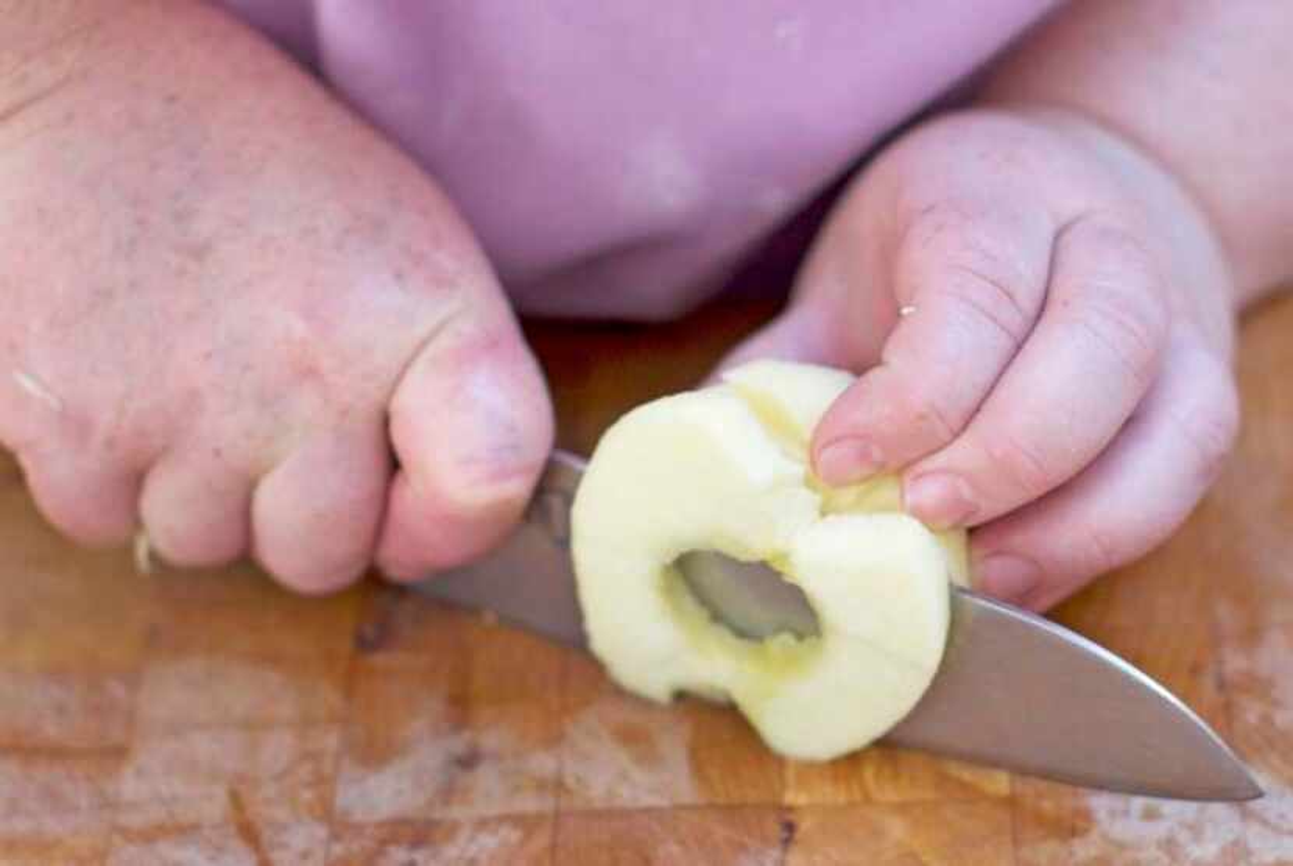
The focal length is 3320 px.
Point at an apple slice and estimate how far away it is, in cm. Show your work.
Position in the image: (781, 527)
Opposite edges: (609, 430), (915, 701)
Size in pixels = √((915 − 609)² + (701 − 430)²) = 409 px
Real size ≈ 7.8 cm
Depth = focal length × real size / size in pixels = 3320 × 7.8 / 409 = 63.3 cm
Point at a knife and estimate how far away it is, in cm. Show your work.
Position in the image: (965, 701)
Opposite edges: (422, 583), (1257, 788)
Size in pixels = √((1257 − 422)² + (788 − 583)²) = 860 px
Real size ≈ 16.2 cm
Depth = focal length × real size / size in pixels = 3320 × 16.2 / 860 = 62.5 cm
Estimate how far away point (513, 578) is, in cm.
68.5
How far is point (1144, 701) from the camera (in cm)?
61.4
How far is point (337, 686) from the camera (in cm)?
68.7
